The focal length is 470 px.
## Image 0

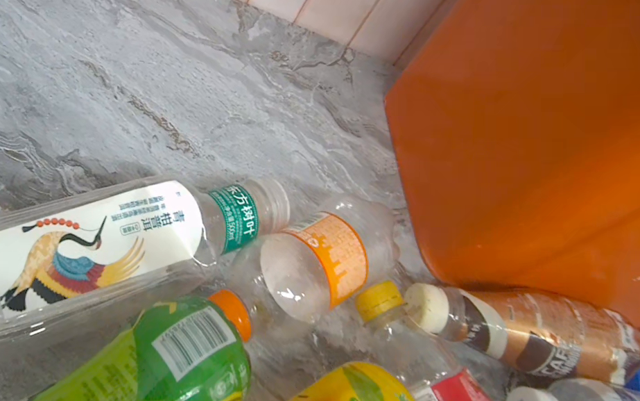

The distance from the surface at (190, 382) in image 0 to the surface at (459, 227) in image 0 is 26.9 cm.
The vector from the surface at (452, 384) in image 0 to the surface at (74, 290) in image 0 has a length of 21.7 cm.
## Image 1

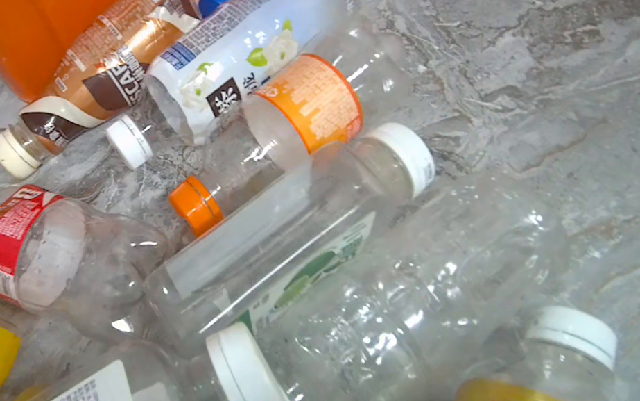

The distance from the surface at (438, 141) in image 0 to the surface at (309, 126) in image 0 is 11.3 cm.
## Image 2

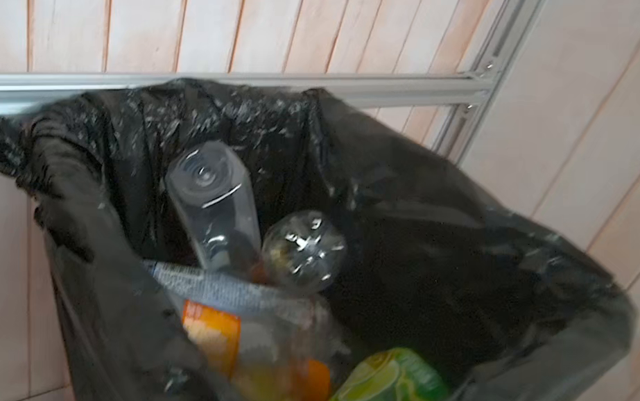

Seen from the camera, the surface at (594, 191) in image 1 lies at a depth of 31.7 cm.
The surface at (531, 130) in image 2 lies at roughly 75.4 cm from the camera.
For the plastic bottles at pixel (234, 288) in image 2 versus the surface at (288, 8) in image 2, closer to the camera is the plastic bottles at pixel (234, 288) in image 2.
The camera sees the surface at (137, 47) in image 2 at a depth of 40.8 cm.
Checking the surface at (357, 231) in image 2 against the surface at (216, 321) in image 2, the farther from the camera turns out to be the surface at (357, 231) in image 2.
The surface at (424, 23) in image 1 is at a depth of 36.9 cm.
